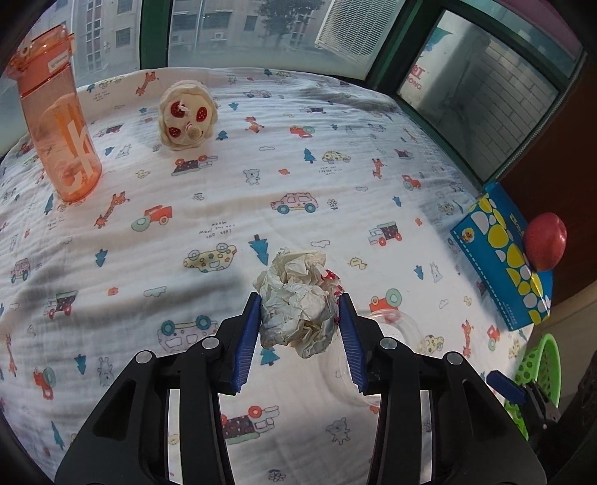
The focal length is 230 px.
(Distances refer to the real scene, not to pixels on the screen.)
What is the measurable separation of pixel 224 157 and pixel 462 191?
18.47 inches

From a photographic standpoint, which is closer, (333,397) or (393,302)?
(333,397)

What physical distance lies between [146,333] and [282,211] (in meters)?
0.183

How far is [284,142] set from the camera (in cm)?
31.4

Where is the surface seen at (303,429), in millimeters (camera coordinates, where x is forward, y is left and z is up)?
(143, -2, -154)

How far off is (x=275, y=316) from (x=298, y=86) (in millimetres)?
487

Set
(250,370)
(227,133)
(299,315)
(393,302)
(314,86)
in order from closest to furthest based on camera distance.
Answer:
(299,315), (250,370), (393,302), (227,133), (314,86)

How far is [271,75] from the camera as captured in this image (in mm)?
406

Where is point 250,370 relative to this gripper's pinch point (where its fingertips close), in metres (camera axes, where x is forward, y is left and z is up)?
(0.030, 0.039, -0.069)

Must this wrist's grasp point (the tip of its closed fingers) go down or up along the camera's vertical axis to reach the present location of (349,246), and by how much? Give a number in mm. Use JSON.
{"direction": "up", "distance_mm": 30}

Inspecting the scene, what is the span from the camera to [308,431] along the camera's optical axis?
14.3cm

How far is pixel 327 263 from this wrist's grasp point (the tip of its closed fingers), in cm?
10.4

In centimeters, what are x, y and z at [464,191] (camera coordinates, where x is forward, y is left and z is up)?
(40.8, -36.5, 11.0)

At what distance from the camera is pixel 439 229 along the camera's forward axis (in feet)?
1.022

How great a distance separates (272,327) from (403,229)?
0.240 metres

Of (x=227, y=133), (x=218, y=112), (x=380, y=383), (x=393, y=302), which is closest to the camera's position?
(x=380, y=383)

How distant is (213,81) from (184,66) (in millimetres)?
80

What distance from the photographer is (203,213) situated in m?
0.220

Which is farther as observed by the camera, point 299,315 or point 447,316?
point 447,316

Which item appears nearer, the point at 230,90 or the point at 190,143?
the point at 190,143

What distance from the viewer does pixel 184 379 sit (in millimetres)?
56

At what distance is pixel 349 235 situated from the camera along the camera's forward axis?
0.256m

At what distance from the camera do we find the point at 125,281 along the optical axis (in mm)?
163

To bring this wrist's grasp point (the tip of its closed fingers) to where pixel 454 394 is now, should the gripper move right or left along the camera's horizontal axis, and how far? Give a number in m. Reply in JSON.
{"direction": "right", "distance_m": 0.047}

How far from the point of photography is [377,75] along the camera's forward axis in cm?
53.5

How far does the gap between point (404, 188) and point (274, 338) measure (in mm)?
321

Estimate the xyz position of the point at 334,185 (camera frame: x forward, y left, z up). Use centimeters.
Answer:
(29.1, -4.5, 7.2)
